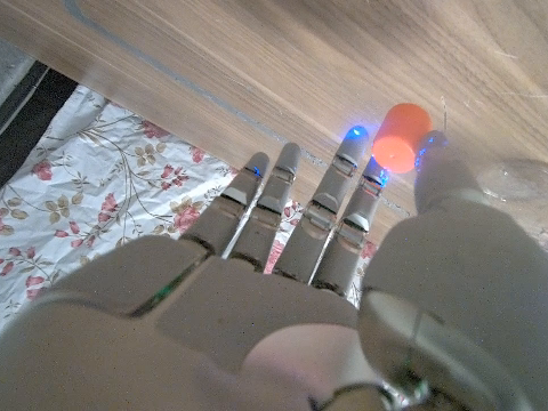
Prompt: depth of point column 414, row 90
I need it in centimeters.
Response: 19.0 cm

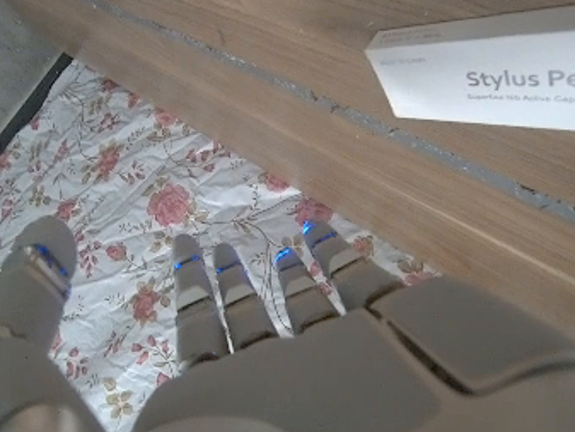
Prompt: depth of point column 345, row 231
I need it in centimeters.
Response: 61.3 cm

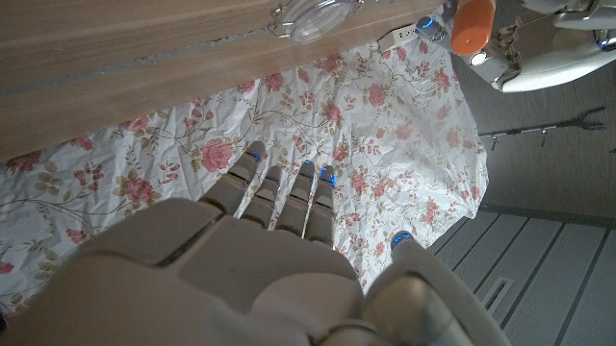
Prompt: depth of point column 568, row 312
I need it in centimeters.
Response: 118.8 cm

